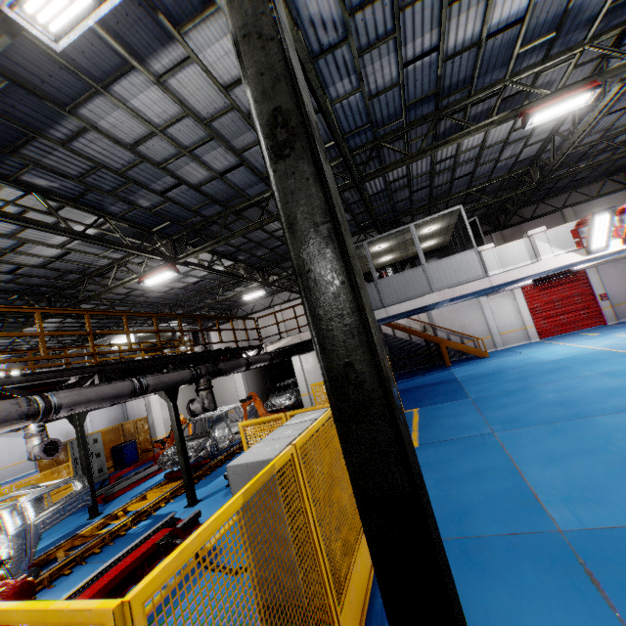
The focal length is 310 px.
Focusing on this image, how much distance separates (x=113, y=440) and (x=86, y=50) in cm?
1732

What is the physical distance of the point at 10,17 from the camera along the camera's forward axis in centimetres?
382

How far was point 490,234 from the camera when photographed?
22391 mm

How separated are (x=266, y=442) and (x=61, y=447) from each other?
362 inches

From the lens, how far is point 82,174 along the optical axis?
8172mm

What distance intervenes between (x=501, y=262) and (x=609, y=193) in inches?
623

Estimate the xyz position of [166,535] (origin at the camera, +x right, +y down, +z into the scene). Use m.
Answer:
(-2.73, 4.15, 5.84)

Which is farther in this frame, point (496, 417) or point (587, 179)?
point (587, 179)

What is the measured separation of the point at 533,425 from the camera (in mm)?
7707

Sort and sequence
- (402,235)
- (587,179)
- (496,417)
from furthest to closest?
(587,179), (402,235), (496,417)

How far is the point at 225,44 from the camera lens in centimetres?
596

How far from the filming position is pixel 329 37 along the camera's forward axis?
637cm

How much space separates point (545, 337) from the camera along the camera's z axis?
21.2 metres

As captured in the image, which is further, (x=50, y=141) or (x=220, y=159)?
(x=220, y=159)

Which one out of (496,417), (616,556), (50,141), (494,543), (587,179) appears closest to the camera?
(616,556)

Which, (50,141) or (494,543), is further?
(50,141)

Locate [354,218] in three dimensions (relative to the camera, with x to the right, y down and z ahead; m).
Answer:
(2.10, -4.76, 15.79)

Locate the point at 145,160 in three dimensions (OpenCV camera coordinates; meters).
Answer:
(-4.40, -3.99, 8.21)

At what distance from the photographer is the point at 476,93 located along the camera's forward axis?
9.09 m

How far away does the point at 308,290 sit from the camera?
226cm

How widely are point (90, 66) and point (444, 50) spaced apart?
757 cm

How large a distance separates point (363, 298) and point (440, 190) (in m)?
15.6

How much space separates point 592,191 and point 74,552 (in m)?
30.4
